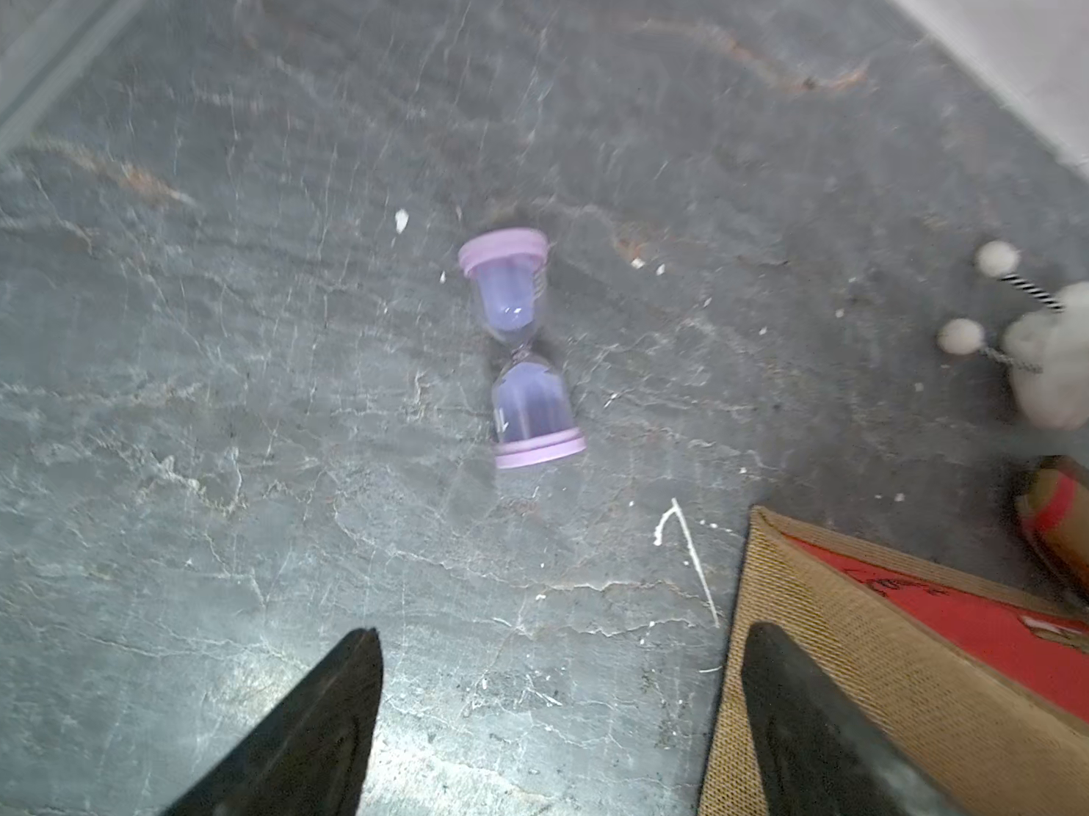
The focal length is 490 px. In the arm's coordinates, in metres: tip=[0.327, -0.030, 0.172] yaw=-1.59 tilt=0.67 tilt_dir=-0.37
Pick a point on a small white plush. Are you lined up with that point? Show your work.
Small white plush: at (1076, 342)
Spot straight below the gripper: (480, 542)
Offset right in the picture ≈ 0.359 m
Offset up in the picture ≈ 0.104 m
Picture right, in the arm's axes = (cos(yaw), sin(yaw)) = (cos(-1.59), sin(-1.59)) = (-0.019, -1.000)
Picture up, in the arm's axes = (-sin(yaw), cos(yaw)) = (1.000, -0.019)
Move = offset right * picture right + offset up * picture up = 0.359 * (-0.019, -1.000) + 0.104 * (1.000, -0.019) = (0.097, -0.361) m
Target = tip + move = (0.327, -0.030) + (0.097, -0.361) = (0.424, -0.391) m
Length of the move = sqrt(0.097^2 + (-0.361)^2) = 0.374 m
Lined up (within 0.02 m)? 0.374 >= 0.02, so no
